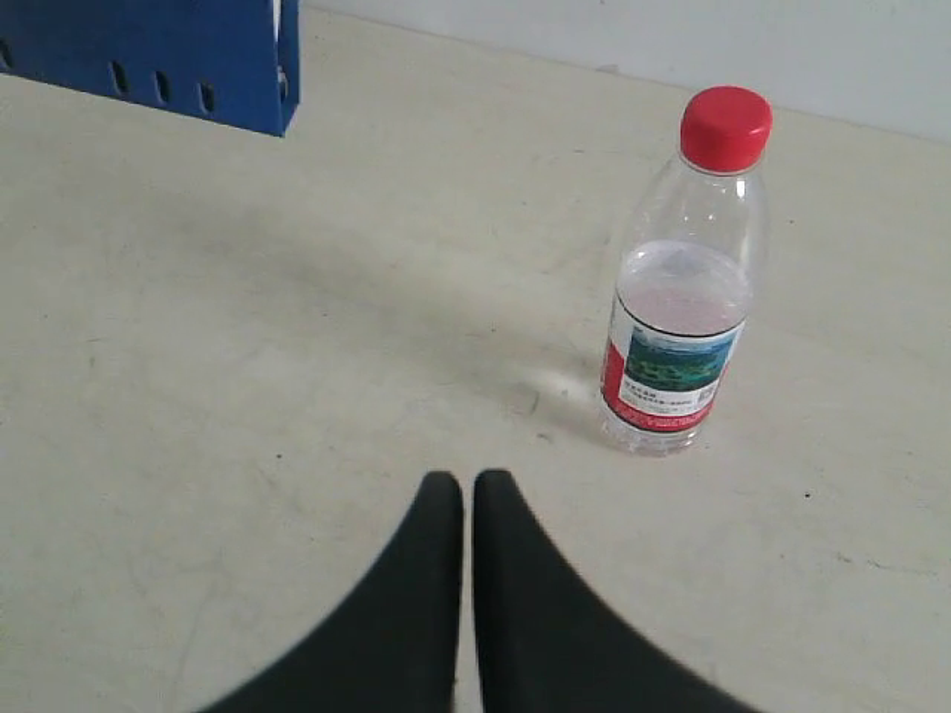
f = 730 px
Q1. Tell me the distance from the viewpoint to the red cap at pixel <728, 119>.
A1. Close to 27.3 cm.

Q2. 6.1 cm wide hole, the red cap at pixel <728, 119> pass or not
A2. yes

